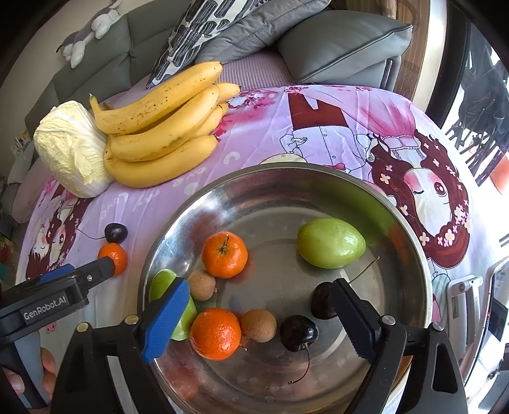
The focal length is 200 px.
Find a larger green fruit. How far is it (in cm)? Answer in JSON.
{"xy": [327, 242], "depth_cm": 13.1}
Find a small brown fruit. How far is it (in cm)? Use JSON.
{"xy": [258, 324], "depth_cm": 12.5}
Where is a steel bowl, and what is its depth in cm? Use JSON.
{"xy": [262, 203], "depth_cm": 18.3}
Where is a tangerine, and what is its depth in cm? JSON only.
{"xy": [216, 332], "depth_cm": 11.4}
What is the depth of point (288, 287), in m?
0.155
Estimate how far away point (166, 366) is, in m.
0.112
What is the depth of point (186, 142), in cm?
22.1
